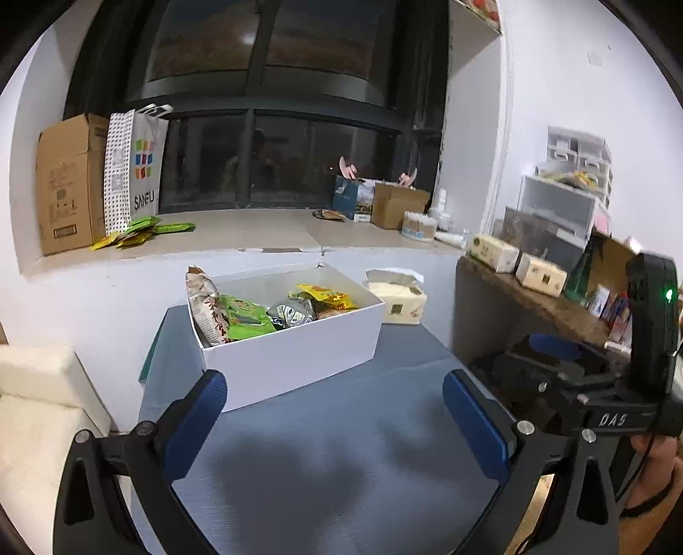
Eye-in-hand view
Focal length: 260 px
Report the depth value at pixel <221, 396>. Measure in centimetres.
10.1 cm.
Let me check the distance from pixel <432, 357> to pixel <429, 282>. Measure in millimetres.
352 mm.
